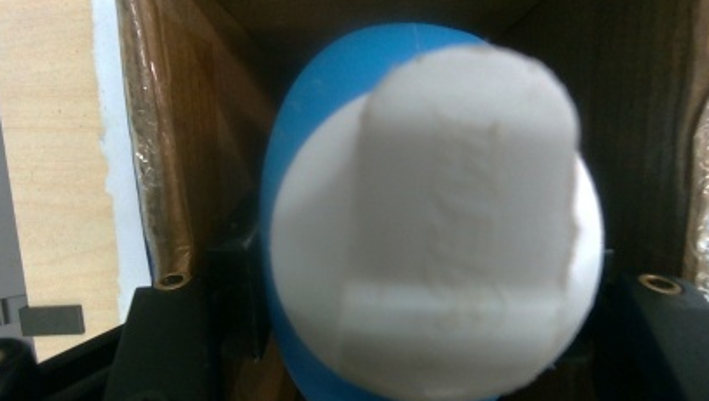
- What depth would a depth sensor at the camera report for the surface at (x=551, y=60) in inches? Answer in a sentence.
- It's about 4.1 inches away.
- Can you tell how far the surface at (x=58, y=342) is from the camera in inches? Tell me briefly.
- Estimated at 9.5 inches.
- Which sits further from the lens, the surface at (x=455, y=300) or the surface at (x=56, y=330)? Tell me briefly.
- the surface at (x=56, y=330)
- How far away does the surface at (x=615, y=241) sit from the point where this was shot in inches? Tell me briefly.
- Estimated at 2.9 inches.
